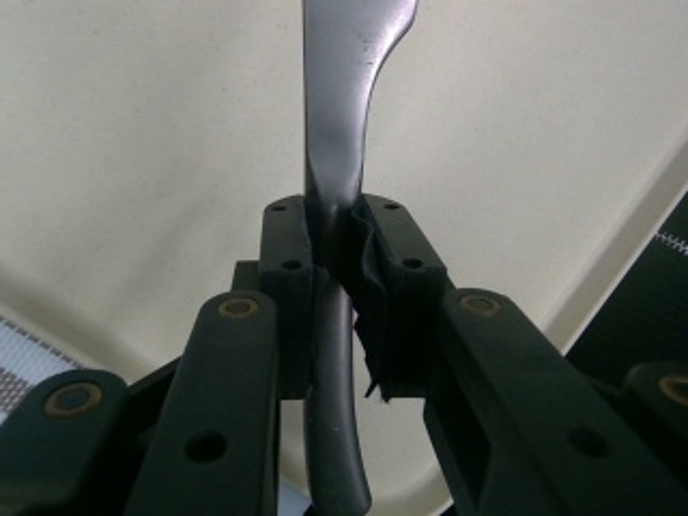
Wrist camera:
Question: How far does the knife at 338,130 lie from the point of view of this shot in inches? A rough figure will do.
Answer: 4

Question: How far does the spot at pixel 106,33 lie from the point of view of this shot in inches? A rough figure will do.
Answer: 5

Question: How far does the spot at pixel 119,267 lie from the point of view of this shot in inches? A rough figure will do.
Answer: 5

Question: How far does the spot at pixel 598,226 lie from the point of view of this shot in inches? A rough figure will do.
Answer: 8

